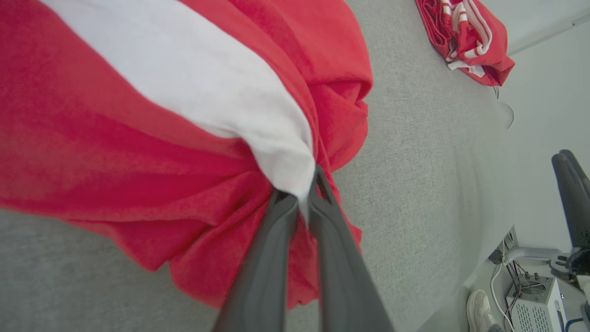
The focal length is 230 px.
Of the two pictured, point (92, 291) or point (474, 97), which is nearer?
point (92, 291)

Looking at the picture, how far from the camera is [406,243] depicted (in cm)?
18.8

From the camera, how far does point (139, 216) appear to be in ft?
0.291

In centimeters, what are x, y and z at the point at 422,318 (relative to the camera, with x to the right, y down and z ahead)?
(12.7, 15.8, 21.6)

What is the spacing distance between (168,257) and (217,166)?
0.045 m

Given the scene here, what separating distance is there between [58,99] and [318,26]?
12.1 centimetres

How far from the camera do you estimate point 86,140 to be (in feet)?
0.271

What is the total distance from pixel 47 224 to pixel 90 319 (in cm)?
3.9

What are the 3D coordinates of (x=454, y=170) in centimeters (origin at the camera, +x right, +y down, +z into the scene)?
(18.0, 1.3, 25.0)

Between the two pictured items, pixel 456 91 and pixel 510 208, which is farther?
pixel 510 208

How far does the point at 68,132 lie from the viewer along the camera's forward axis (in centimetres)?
8.1

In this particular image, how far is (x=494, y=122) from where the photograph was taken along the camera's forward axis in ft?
1.275

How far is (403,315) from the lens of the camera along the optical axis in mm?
190

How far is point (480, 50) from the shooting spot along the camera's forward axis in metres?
0.250

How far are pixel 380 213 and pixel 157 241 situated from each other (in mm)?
146

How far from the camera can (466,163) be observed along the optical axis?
0.900 feet

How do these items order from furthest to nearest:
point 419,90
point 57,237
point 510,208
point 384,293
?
point 510,208 > point 419,90 > point 384,293 > point 57,237

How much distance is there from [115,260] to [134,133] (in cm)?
5.1

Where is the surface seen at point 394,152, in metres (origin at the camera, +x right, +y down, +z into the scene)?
(0.085, -0.005, 0.189)

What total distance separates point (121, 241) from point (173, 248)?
20mm

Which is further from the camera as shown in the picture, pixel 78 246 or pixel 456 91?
pixel 456 91

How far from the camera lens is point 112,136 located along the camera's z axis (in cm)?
8.6

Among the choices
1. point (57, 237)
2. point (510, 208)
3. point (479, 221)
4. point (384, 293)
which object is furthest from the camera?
point (510, 208)
